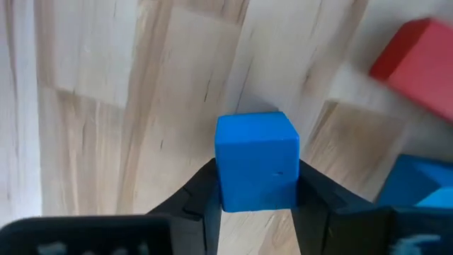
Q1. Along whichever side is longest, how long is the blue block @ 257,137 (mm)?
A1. That's around 40 mm.

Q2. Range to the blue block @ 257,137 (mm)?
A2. The camera is 82 mm from the blue block @ 257,137.

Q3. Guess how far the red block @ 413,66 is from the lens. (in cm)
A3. The depth is 8.0 cm.

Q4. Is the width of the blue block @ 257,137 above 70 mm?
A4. No.

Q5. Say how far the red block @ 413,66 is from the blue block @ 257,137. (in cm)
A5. Estimated: 6.0 cm.

